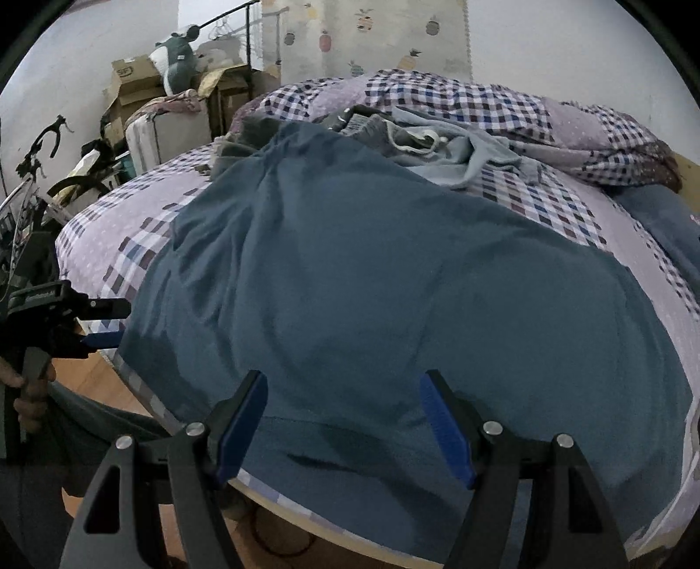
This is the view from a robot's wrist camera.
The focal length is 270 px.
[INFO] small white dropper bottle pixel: not in view
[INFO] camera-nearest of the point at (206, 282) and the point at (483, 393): the point at (483, 393)
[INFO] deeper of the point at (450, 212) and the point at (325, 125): the point at (325, 125)
